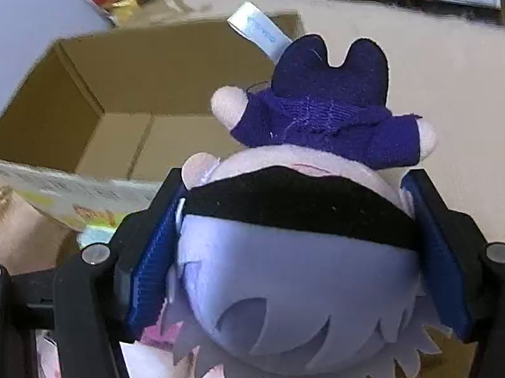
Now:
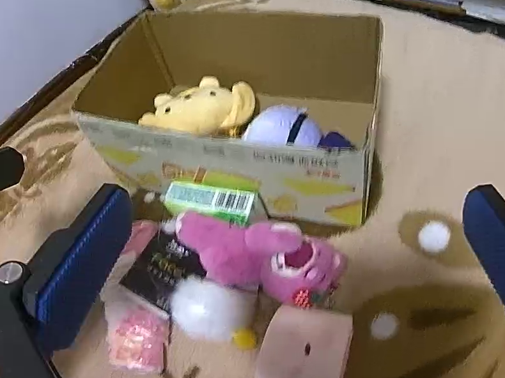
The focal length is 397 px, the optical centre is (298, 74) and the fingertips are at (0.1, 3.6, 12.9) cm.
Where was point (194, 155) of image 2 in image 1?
[92, 198]
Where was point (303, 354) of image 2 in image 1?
out of view
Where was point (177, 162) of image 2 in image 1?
[84, 205]
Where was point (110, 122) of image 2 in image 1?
[11, 165]
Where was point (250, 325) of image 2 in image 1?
out of view
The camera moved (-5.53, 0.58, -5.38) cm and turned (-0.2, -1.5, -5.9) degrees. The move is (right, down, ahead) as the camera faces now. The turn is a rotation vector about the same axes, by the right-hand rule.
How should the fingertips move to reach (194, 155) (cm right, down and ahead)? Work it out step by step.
Match in image 1: (92, 198)
Lens distortion: too large to triangulate
Depth ≈ 27.5 cm
Right of the camera ≈ -7.5 cm
Down from the camera ≈ 5.8 cm
Offset = (right, down, depth) − fingertips = (-7.5, 5.8, 27.5) − (0.1, 3.6, 12.9) = (-7.6, 2.2, 14.6) cm
Between the fingers? no
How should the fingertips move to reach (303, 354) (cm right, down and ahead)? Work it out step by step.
Match in image 1: out of view, so can't triangulate
Depth ≈ 19.5 cm
Right of the camera ≈ 0.3 cm
Down from the camera ≈ 16.9 cm
Offset = (right, down, depth) − fingertips = (0.3, 16.9, 19.5) − (0.1, 3.6, 12.9) = (0.2, 13.3, 6.6) cm
Between the fingers? no
